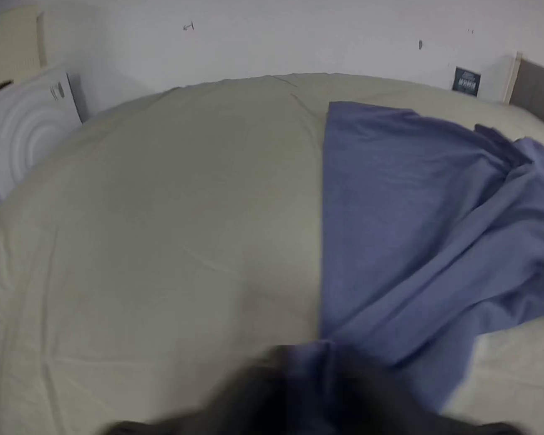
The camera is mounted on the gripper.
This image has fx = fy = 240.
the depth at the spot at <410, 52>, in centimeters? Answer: Depth: 78.1 centimeters.
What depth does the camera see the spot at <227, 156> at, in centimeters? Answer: About 27.1 centimeters from the camera.
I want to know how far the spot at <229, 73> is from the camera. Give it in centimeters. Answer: It's about 91.0 centimeters away.
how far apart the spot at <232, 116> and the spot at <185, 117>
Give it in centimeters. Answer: Roughly 9.4 centimeters in a straight line.
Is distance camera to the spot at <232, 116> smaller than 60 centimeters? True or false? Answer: true
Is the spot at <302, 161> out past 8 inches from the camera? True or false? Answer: true
